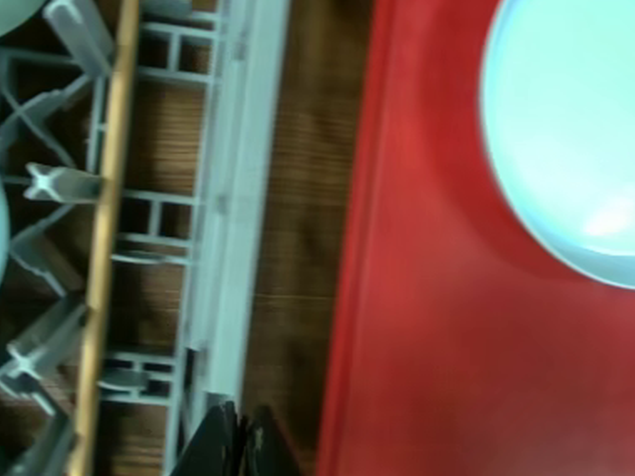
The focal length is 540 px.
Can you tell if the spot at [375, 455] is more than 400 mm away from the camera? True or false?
false
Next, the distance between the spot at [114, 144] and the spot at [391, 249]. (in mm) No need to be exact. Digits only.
138
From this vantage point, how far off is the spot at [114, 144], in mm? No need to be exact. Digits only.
209
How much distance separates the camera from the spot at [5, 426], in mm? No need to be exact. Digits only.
222
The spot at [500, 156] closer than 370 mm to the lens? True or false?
true
